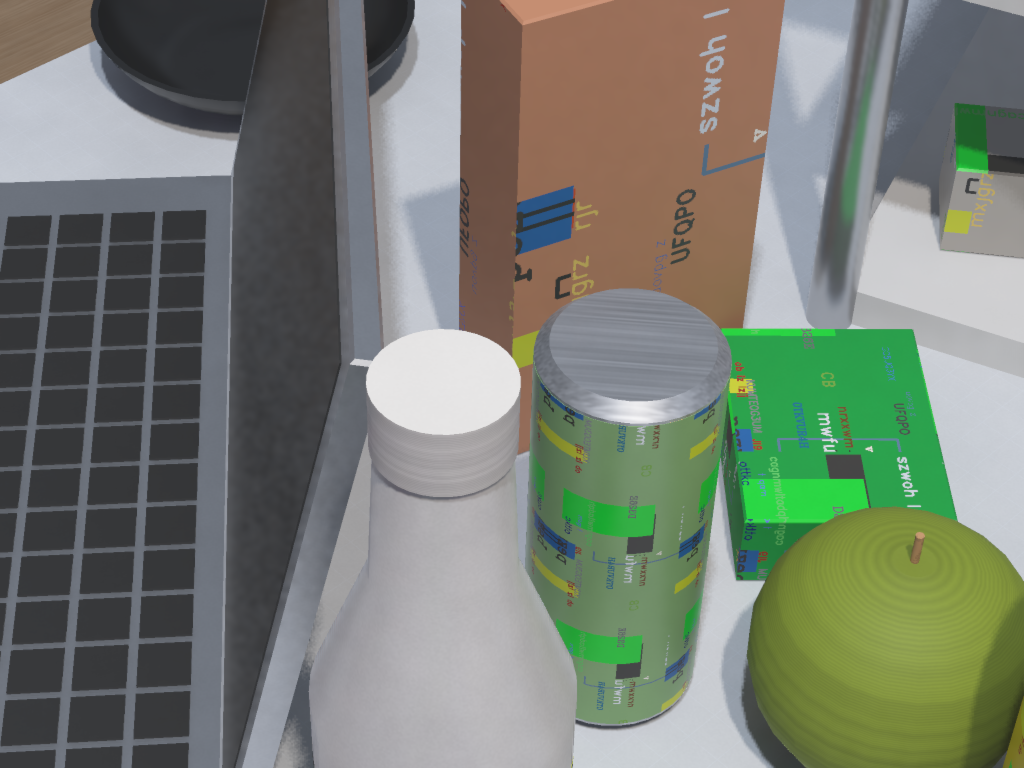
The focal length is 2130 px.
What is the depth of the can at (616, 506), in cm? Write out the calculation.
Actual span ≈ 5.2 cm
Opposite edges: (527, 503), (713, 510)
Span in pixels = √((713 - 527)² + (510 - 503)²) = 186 px
Depth = focal length × actual span / span in pixels = 2130 × 5.2 / 186 = 59.5 cm
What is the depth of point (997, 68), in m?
0.872
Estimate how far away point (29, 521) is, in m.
0.680
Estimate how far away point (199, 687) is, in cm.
63.4
